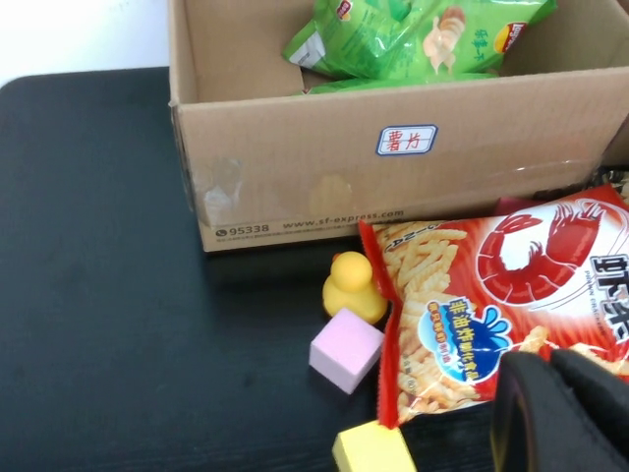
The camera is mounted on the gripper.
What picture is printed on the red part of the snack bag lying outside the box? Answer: It has a picture of a curled red shrimp.
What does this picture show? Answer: A cardboard box holding green snack bags sits on a dark table, with a red snack bag, a yellow toy duck, a pink block and a yellow block in front of it.
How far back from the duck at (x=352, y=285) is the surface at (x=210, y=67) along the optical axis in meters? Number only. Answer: 0.166
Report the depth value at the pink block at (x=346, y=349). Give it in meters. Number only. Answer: 0.394
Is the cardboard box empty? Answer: No, it has green bags in it.
